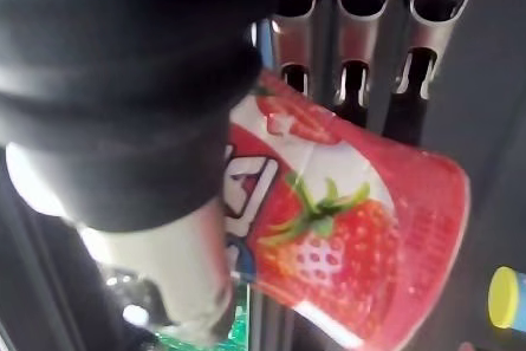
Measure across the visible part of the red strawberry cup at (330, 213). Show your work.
Actual size ≈ 5.1 cm
Endpoints: (288, 305), (368, 134)
Size in the image = √((368 - 288)² + (305 - 134)²) = 189 px
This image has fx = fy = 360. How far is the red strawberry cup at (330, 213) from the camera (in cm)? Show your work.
Depth = focal length × actual size / size in the image = 360 × 5.1 / 189 = 9.7 cm
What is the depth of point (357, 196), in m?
0.091
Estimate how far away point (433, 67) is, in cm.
12.7
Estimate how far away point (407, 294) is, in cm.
8.8
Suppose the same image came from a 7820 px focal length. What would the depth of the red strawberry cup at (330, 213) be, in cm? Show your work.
Depth = focal length × actual size / size in the image = 7820 × 5.1 / 189 = 211.0 cm
